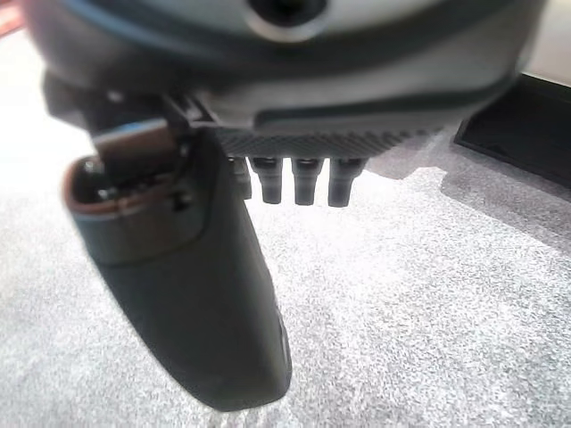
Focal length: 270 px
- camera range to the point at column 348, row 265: 481 mm
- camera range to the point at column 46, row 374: 451 mm
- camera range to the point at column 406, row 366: 375 mm
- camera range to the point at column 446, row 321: 401 mm
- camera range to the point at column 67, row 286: 557 mm
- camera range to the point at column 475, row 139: 573 mm
